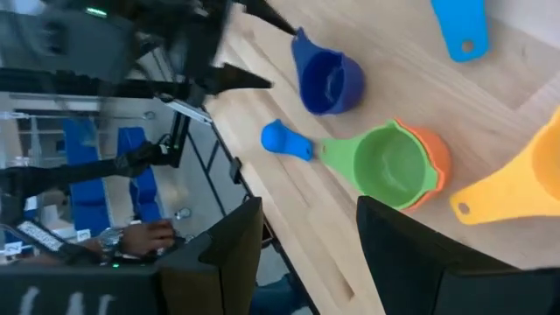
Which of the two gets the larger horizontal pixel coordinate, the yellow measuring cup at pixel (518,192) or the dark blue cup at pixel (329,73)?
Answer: The yellow measuring cup.
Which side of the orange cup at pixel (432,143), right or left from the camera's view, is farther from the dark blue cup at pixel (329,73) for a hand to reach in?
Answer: Right.
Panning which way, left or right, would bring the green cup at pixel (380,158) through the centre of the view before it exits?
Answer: Right.
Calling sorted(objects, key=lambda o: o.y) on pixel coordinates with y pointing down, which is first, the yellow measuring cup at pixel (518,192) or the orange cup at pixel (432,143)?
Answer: The orange cup.
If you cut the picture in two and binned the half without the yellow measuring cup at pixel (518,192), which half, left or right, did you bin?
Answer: Left.
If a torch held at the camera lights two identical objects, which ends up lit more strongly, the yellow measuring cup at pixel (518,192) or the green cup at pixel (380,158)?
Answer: The yellow measuring cup.
